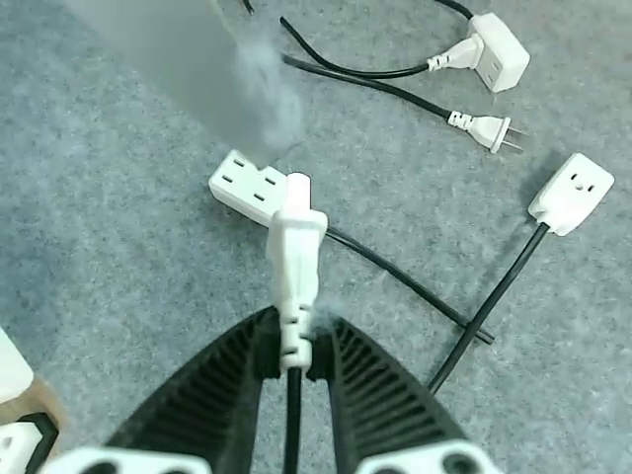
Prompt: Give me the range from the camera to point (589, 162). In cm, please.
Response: 27.6 centimetres

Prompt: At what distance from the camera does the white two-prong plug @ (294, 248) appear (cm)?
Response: 12.9 centimetres

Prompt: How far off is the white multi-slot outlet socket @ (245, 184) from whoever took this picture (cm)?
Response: 25.6 centimetres

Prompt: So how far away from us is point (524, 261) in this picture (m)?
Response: 0.259 metres

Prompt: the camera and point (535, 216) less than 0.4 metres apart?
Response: yes

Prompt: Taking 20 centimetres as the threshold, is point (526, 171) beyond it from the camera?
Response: yes

